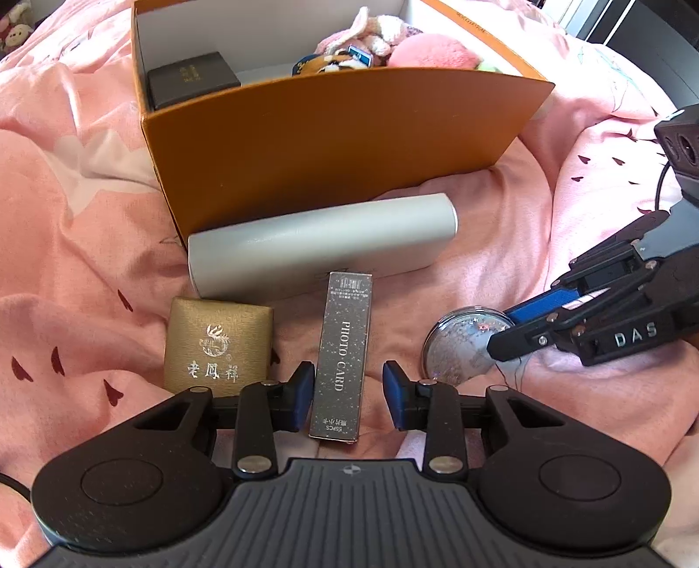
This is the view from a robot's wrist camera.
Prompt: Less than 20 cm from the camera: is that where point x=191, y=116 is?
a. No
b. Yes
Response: b

